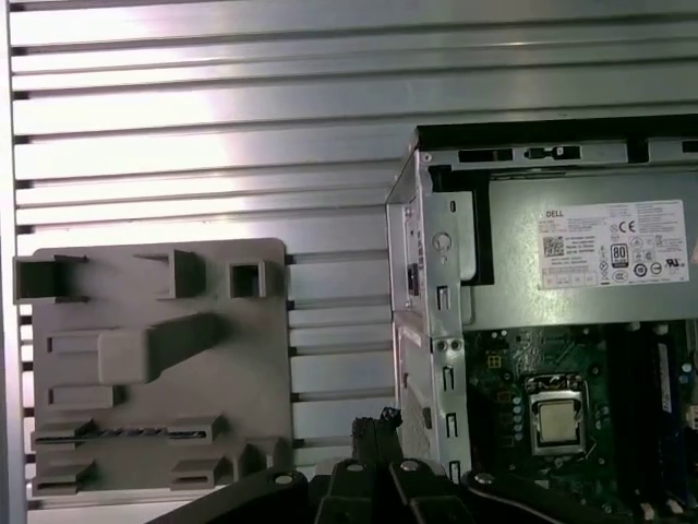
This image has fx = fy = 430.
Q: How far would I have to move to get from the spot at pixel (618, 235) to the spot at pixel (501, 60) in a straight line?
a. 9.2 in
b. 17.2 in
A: a.
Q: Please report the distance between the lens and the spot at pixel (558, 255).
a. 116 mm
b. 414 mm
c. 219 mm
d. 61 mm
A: c.
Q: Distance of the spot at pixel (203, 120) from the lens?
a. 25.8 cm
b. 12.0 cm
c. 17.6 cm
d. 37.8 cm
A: d.
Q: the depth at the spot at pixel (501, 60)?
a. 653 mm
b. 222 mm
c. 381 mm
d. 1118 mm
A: c.
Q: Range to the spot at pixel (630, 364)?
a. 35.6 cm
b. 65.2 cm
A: a.
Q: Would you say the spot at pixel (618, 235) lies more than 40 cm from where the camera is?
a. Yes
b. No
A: b.
